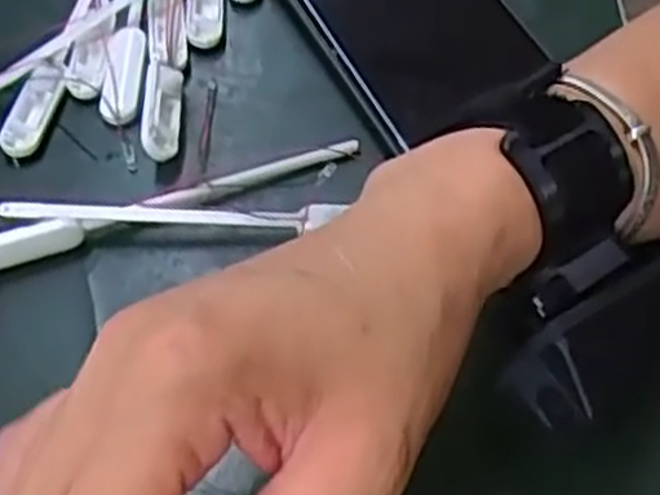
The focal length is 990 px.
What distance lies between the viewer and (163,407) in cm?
19.6

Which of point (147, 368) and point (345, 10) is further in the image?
point (345, 10)

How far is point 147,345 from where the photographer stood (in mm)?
205

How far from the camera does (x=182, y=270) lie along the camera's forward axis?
13.75 inches

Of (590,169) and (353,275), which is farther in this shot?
(590,169)

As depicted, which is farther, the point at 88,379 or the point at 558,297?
the point at 558,297

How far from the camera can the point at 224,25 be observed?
1.319 ft

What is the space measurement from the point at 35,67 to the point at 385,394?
23.4 centimetres

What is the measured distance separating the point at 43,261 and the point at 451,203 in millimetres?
169

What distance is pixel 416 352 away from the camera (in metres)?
0.223

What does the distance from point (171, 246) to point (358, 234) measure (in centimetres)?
12.8

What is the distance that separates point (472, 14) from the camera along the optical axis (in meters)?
0.387

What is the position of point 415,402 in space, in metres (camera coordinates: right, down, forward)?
(0.019, 0.034, 0.219)

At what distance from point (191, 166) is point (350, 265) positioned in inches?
6.05

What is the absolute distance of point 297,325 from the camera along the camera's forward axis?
0.698 feet

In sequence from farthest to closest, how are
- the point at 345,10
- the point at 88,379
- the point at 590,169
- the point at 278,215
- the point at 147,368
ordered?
the point at 345,10
the point at 278,215
the point at 590,169
the point at 88,379
the point at 147,368

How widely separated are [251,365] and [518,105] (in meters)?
0.108

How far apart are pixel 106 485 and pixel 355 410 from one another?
0.051 metres

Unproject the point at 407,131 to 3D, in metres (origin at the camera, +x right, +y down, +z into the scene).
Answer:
(0.029, -0.043, 0.362)

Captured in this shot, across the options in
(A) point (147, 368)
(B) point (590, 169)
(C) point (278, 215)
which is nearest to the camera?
(A) point (147, 368)

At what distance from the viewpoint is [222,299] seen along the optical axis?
8.36 inches

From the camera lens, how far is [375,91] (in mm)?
372

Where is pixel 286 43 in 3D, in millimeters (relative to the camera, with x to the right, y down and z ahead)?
(-18, -83, 400)
